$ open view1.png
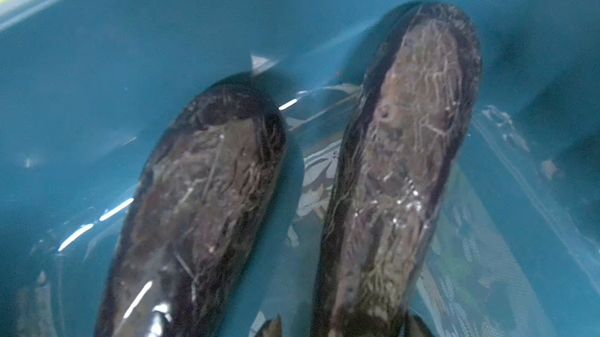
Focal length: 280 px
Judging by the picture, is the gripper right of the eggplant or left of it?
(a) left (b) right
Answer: a
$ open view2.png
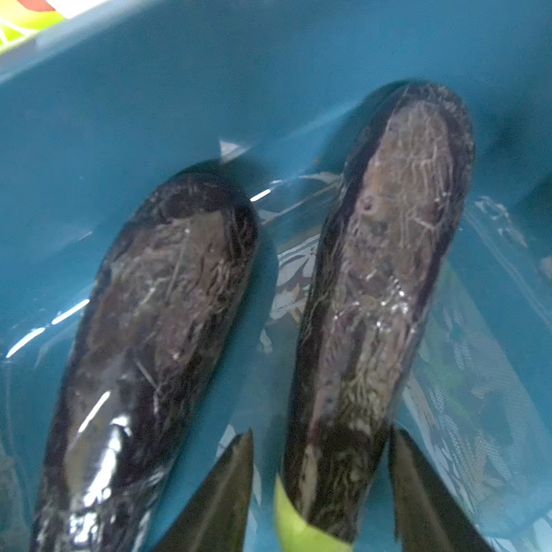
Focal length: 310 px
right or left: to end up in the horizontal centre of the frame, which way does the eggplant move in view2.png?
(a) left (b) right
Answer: a
